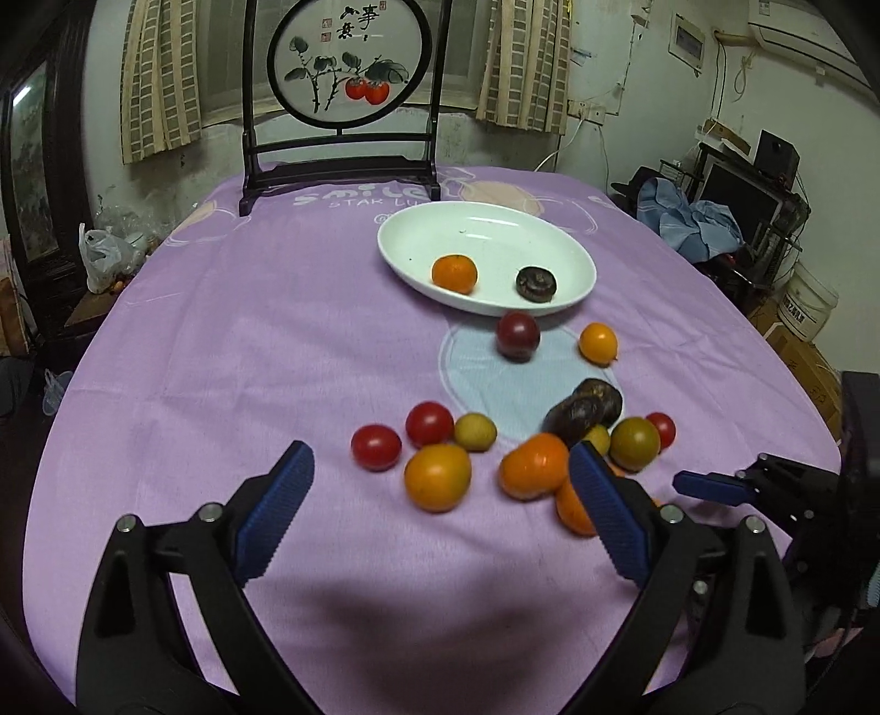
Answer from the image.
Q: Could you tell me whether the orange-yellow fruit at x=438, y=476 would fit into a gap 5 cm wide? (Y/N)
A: Y
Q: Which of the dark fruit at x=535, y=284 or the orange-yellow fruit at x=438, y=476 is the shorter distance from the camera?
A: the orange-yellow fruit
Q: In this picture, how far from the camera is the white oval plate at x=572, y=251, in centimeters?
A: around 40.1 cm
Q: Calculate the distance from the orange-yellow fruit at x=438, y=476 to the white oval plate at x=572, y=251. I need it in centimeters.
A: around 34.8 cm
